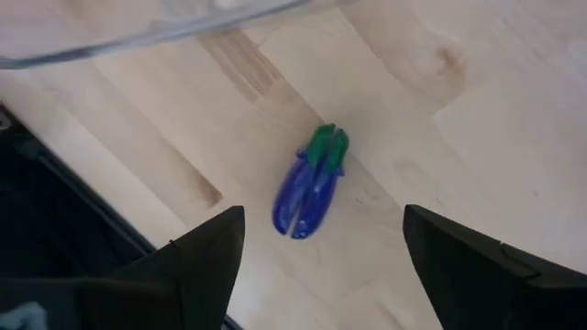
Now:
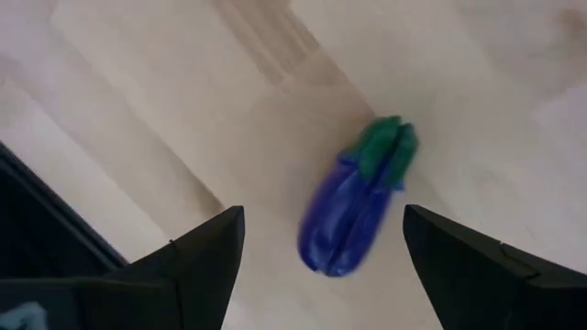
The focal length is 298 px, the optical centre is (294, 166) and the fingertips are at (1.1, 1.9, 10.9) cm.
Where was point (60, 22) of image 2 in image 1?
[101, 64]
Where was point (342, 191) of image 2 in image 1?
[300, 177]
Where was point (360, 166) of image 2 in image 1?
[309, 159]
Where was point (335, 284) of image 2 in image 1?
[299, 244]
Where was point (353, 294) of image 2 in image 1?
[314, 252]
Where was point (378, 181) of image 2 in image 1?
[321, 169]
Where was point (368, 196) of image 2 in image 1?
[316, 180]
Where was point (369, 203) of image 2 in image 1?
[318, 185]
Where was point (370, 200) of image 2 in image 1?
[318, 183]
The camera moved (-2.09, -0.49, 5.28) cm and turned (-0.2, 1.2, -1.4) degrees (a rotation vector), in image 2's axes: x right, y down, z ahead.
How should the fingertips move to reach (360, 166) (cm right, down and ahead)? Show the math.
Match in image 1: (309, 159)
Lens distortion: small
With the camera's turn undone = (309, 159) rotated by (0.2, -1.2, 1.4) degrees = (303, 158)
Shift in x = 303 - 360 = -57 px
Pixels from centre = 303 - 294 = 9 px
Depth = (focal length * move right - pixels from centre * move ahead) / shift = (298 * (-2.09) - 9 * 5.28) / (-57) = (-622.82 - 47.52) / (-57) = -670.34 / (-57) = 11.8 cm
Right of the camera = (x - centre x) * depth / focal length = (360 - 294) * 11.8 / 298 = 2.6 cm
Down from the camera = (y - centre y) * depth / focal length = (166 - 166) * 11.8 / 298 = 0.0 cm
From the fingertips = (right, down, depth) - fingertips = (2.6, 0.0, 11.8) - (1.1, 1.9, 10.9) = (1.5, -1.9, 0.9) cm
Would closing now pinch that exact spot? maybe
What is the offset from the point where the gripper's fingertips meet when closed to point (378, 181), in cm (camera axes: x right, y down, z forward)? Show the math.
Match in image 1: (321, 169)
Lens distortion: small
With the camera's turn undone = (321, 169) rotated by (0.2, -1.2, 1.4) degrees = (315, 169)
Shift in x = 315 - 378 = -63 px
Pixels from centre = 315 - 294 = 21 px
Depth = (focal length * move right - pixels from centre * move ahead) / shift = (298 * (-2.09) - 21 * 5.28) / (-63) = (-622.82 - 110.88) / (-63) = -733.7 / (-63) = 11.6 cm
Right of the camera = (x - centre x) * depth / focal length = (378 - 294) * 11.6 / 298 = 3.3 cm
Down from the camera = (y - centre y) * depth / focal length = (181 - 166) * 11.6 / 298 = 0.6 cm
From the fingertips = (right, down, depth) - fingertips = (3.3, 0.6, 11.6) - (1.1, 1.9, 10.9) = (2.2, -1.3, 0.7) cm
Would closing now pinch that exact spot? maybe
